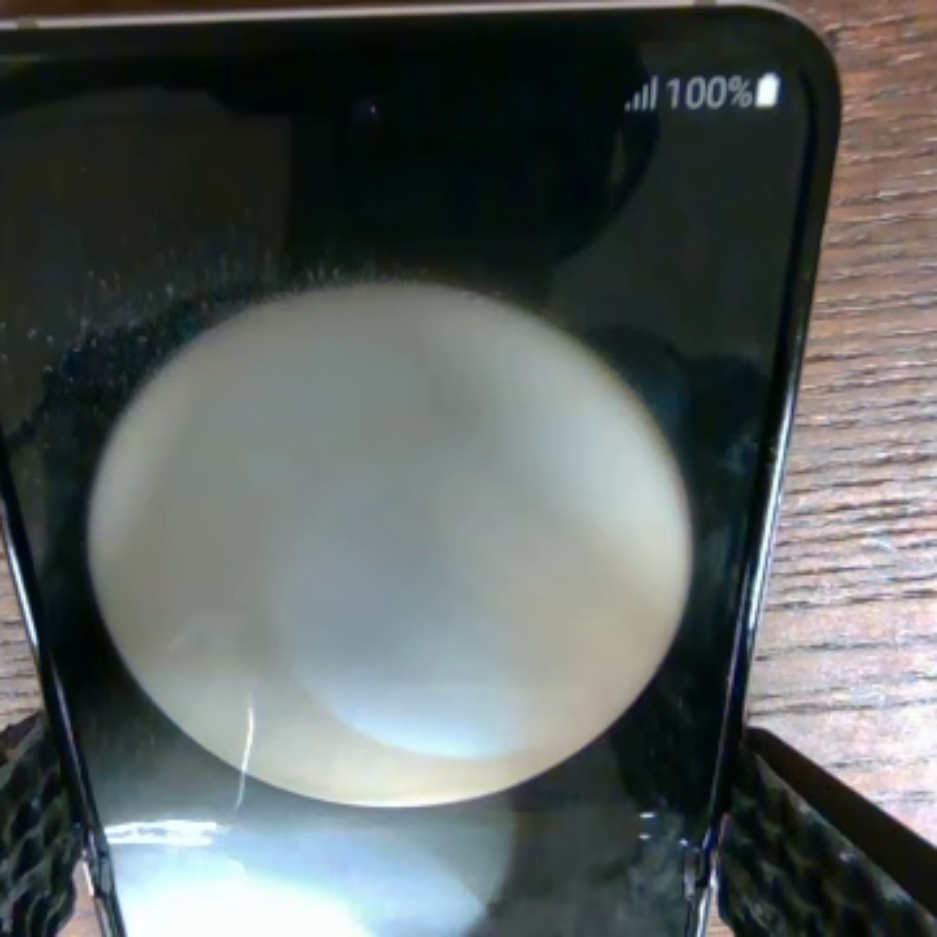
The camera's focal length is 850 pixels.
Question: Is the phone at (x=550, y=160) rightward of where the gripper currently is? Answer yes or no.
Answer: yes

